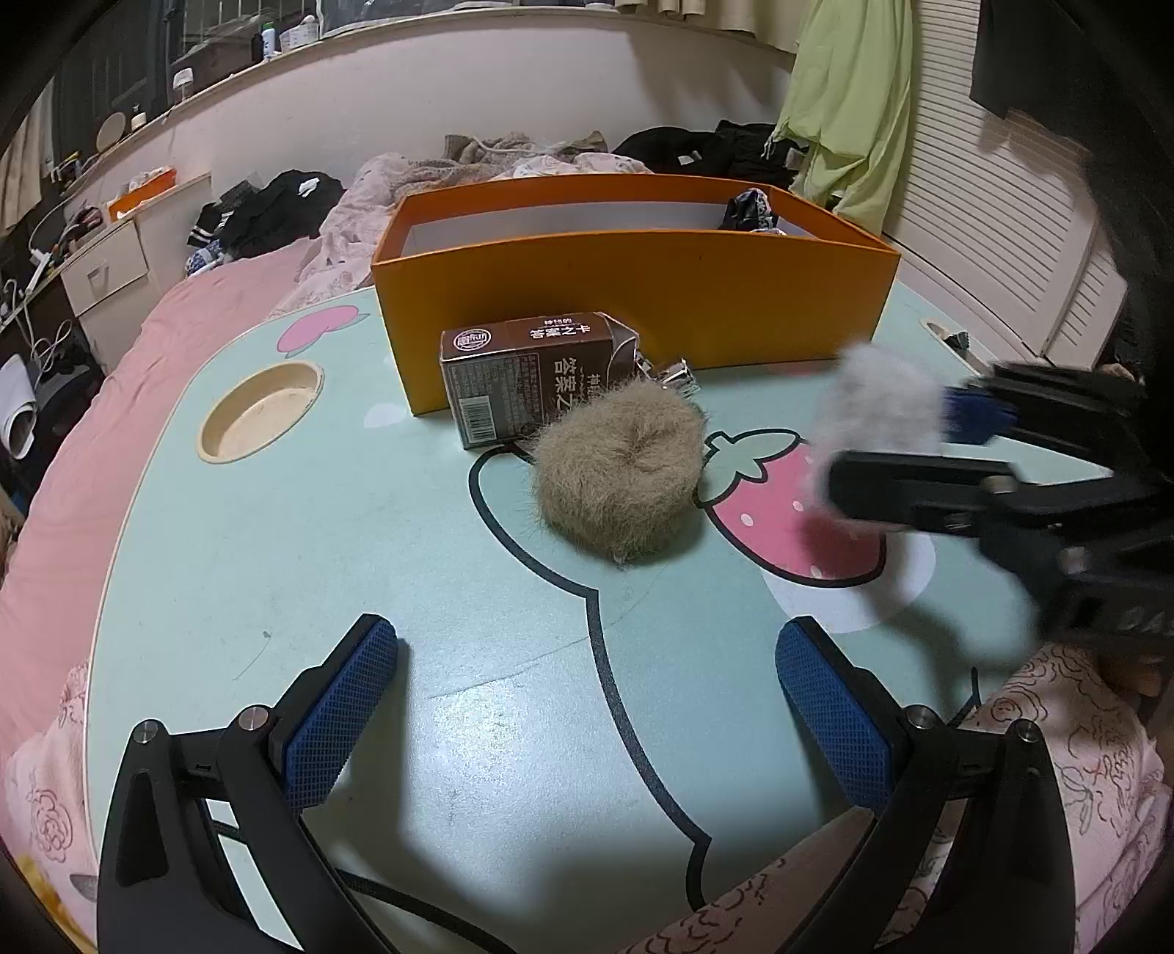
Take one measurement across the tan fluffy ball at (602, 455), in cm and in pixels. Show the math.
Physical size ≈ 4.7 cm
Edge pixels: (547, 426), (692, 502)
Size in pixels = √((692 − 547)² + (502 − 426)²) = 164 px
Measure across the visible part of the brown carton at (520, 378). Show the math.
Physical size ≈ 6.7 cm
Edge pixels: (444, 392), (641, 358)
Size in pixels = √((641 − 444)² + (392 − 358)²) = 200 px
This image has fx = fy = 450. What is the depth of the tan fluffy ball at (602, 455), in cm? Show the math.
Depth = focal length × physical size ÷ size in pixels = 450 × 4.7 ÷ 164 = 12.9 cm
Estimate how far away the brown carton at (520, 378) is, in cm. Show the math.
Depth = focal length × physical size ÷ size in pixels = 450 × 6.7 ÷ 200 = 15.1 cm
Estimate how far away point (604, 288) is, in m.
0.158
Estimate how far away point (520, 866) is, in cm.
7.9
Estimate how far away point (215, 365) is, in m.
0.222
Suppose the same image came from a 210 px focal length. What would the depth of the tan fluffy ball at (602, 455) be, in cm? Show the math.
Depth = focal length × physical size ÷ size in pixels = 210 × 4.7 ÷ 164 = 6.0 cm
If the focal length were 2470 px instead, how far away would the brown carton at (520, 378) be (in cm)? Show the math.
Depth = focal length × physical size ÷ size in pixels = 2470 × 6.7 ÷ 200 = 82.7 cm
